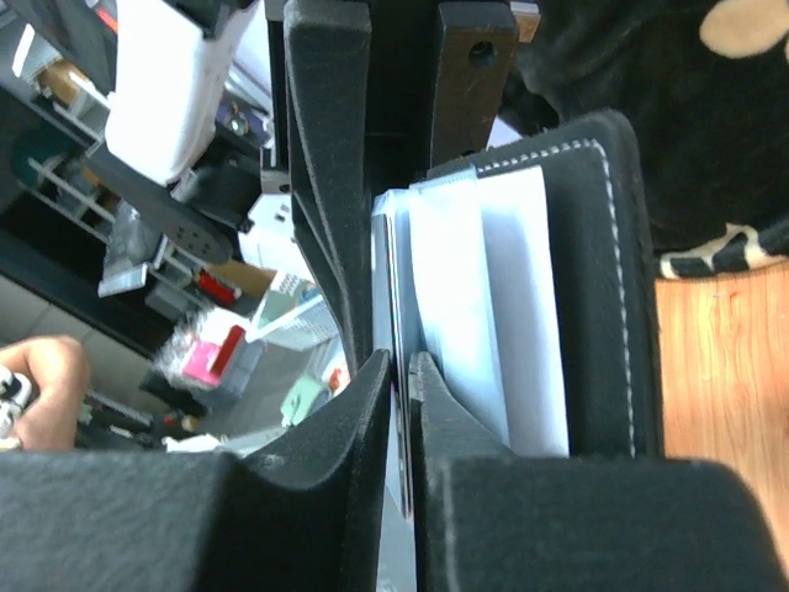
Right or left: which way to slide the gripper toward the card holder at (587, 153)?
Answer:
Easy: right.
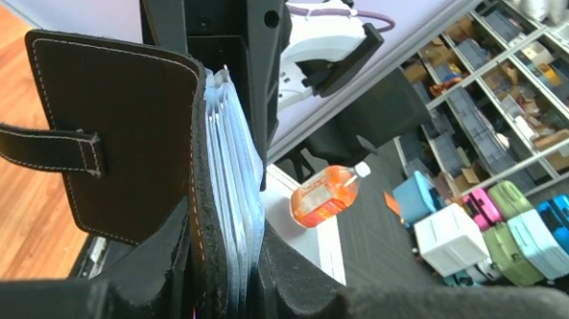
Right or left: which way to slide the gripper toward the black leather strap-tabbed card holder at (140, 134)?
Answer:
Easy: left.
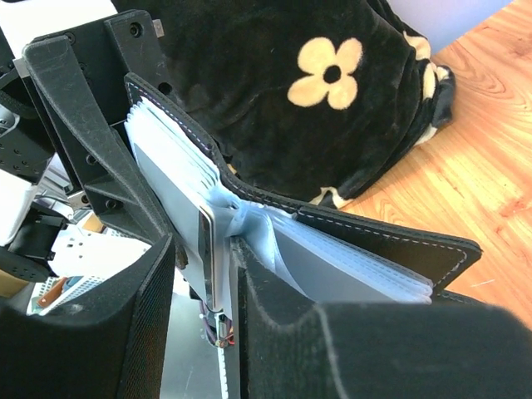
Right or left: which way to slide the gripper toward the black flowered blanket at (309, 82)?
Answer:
Easy: right.
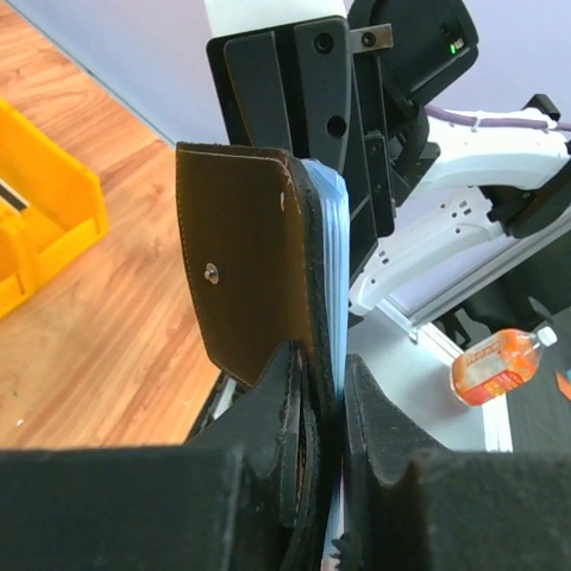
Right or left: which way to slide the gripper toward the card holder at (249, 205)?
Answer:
Easy: left.
